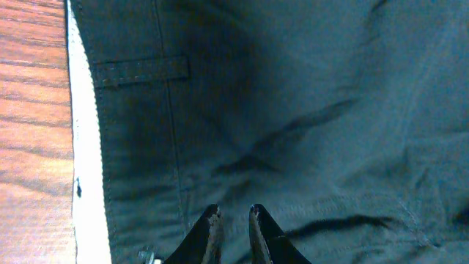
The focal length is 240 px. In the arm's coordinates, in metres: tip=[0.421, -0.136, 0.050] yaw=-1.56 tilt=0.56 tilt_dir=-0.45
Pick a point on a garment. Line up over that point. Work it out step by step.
Garment: at (283, 105)
Where the gripper would land: (210, 189)
Gap right in the image ≈ 0.048 m
Gap up in the image ≈ 0.054 m
Image right, in the arm's axes = (cos(yaw), sin(yaw)) = (cos(-1.56), sin(-1.56)) = (0.011, -1.000)
Image up, in the arm's axes = (-sin(yaw), cos(yaw)) = (1.000, 0.011)
Move = gap right × image right + gap up × image up = 0.048 × (0.011, -1.000) + 0.054 × (1.000, 0.011) = (0.055, -0.047) m
Target = tip + move = (0.421, -0.136) + (0.055, -0.047) = (0.476, -0.183) m
Length of the move = √(0.055² + (-0.047)²) = 0.072 m
Lined up to begin with (within 0.02 m)? 0.072 ≥ 0.02, so no
